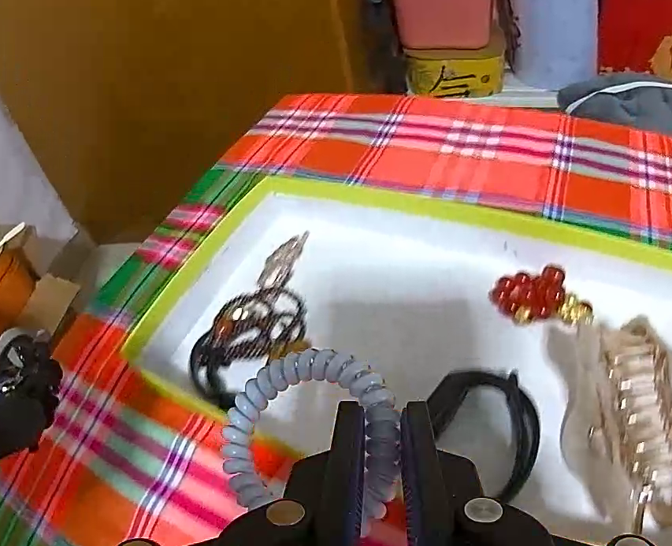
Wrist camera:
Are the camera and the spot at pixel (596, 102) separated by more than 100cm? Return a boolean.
False
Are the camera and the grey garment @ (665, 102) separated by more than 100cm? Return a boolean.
False
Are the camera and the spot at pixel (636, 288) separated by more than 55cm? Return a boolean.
False
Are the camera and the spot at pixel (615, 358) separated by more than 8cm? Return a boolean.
True
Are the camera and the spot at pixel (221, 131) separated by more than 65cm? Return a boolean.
True
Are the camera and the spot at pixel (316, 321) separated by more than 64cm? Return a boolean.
False
